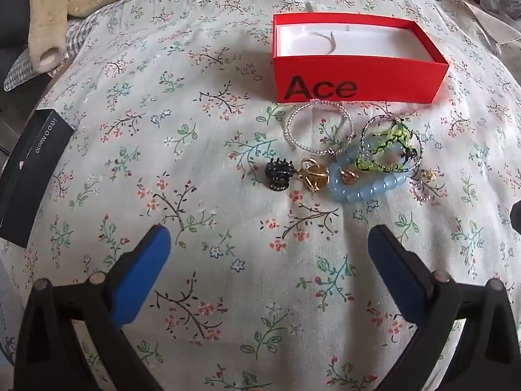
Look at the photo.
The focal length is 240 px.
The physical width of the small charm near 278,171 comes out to 0.022 m.
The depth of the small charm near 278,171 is 0.179 m.
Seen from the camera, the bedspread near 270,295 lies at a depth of 0.139 m.
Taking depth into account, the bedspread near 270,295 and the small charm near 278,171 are 0.092 m apart.
